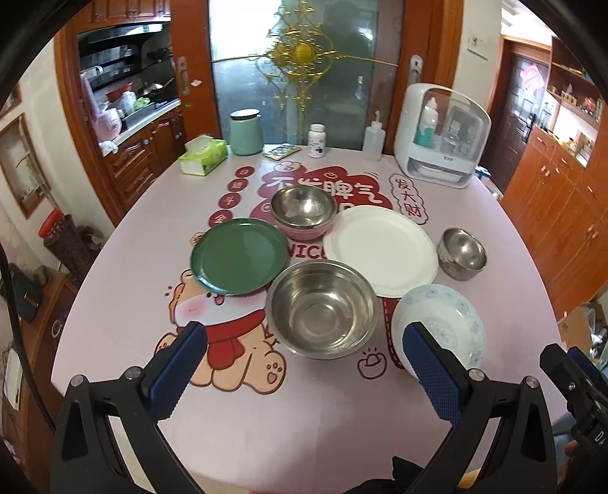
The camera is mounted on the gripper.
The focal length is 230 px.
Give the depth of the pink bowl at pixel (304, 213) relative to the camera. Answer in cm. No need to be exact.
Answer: 44 cm
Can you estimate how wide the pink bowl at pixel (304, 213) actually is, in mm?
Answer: 117 mm
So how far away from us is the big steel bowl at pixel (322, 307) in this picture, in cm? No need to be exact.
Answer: 36 cm
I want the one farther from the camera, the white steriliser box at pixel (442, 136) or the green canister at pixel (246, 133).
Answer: The green canister
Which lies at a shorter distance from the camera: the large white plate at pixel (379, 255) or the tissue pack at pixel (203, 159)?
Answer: The large white plate
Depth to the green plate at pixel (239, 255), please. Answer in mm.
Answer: 411 mm
